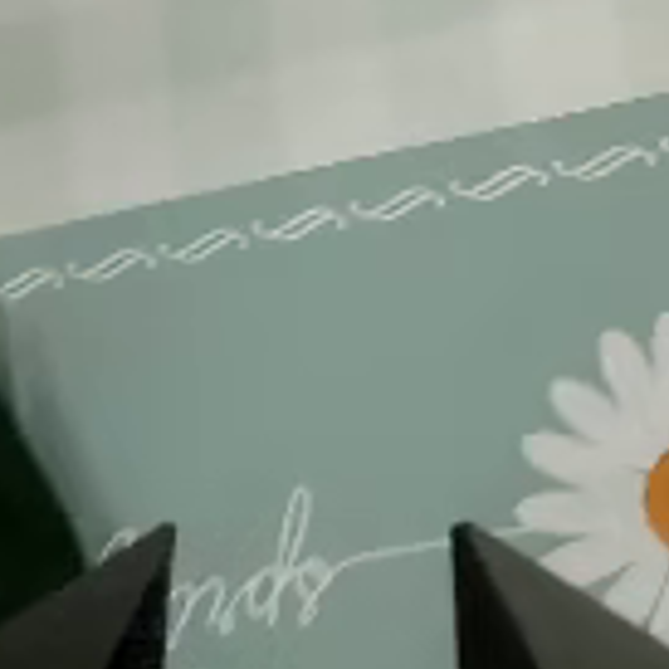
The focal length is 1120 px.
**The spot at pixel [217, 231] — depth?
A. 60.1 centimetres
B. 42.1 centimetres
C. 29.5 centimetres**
B. 42.1 centimetres

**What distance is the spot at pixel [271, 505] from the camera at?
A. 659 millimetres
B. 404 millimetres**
B. 404 millimetres

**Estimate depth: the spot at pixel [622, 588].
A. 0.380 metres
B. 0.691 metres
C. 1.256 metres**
A. 0.380 metres

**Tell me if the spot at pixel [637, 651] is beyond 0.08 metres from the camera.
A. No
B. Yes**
B. Yes

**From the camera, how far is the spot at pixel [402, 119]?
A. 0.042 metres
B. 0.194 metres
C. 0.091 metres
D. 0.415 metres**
D. 0.415 metres

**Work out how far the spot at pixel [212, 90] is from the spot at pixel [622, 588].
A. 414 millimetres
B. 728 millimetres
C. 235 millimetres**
C. 235 millimetres

